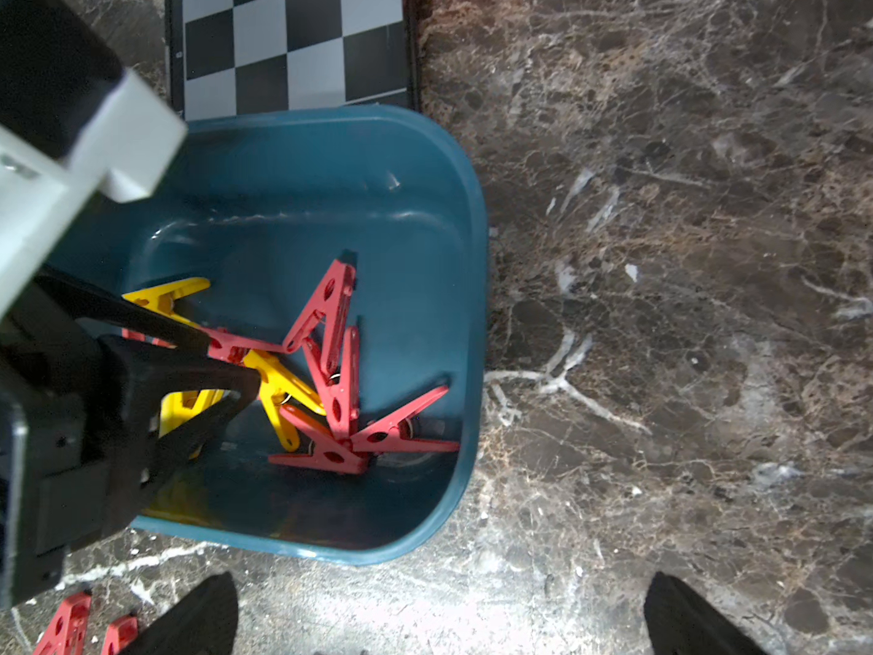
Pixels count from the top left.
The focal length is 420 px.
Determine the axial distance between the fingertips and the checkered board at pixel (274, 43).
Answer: I'd say 20.0 cm.
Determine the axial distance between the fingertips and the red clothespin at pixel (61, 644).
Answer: I'd say 9.0 cm.
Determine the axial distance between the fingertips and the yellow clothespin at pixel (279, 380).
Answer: I'd say 13.2 cm.
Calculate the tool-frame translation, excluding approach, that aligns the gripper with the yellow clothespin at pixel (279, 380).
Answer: Move 8.8 cm to the left and 2.4 cm down.
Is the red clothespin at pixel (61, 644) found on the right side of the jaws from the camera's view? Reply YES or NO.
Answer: NO.
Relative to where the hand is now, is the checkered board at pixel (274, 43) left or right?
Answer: The checkered board at pixel (274, 43)? left.
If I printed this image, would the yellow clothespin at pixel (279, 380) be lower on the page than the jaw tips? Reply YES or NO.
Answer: NO.
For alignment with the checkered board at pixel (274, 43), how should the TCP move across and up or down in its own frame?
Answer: The sideways and vertical offset from the gripper's axis to the checkered board at pixel (274, 43) is 8.8 cm to the left and 12.8 cm up.
